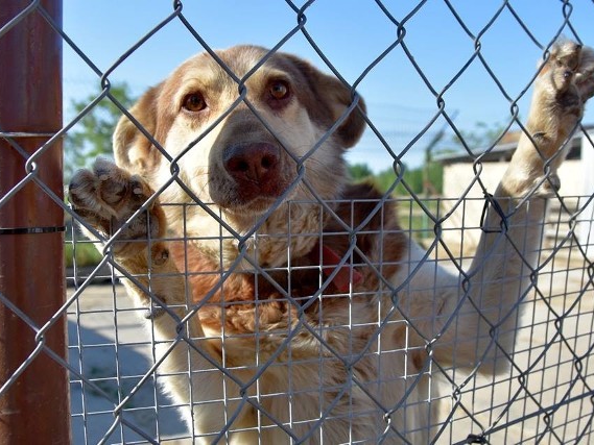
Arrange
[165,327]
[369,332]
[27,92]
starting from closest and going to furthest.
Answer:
[27,92] → [165,327] → [369,332]

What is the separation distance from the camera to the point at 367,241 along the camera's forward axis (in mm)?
2026

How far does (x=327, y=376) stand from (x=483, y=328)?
72 cm

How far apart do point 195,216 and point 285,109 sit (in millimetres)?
653

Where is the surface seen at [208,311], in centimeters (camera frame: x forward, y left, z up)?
(186, 35, -35)

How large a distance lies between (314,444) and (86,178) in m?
1.37

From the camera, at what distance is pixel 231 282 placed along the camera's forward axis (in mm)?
1895

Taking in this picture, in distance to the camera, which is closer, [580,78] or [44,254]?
[44,254]

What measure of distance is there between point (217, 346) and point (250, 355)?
5.2 inches

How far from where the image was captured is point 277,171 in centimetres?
147

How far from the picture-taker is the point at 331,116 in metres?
2.64

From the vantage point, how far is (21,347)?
801mm

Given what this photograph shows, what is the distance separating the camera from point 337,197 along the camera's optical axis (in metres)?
2.28

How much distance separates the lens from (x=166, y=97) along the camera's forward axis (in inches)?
93.6

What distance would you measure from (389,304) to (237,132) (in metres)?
0.98

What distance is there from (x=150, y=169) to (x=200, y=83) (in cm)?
51

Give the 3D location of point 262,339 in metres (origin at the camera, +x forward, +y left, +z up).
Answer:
(1.72, 0.12, -0.42)

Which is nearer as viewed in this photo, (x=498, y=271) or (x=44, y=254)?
(x=44, y=254)

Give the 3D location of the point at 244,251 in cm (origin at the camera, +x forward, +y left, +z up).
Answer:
(99, 11, -6)

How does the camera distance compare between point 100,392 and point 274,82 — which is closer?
point 100,392

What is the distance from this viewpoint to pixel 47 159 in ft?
2.65

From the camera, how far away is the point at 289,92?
2.26m

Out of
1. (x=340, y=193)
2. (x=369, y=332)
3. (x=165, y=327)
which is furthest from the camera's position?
(x=340, y=193)
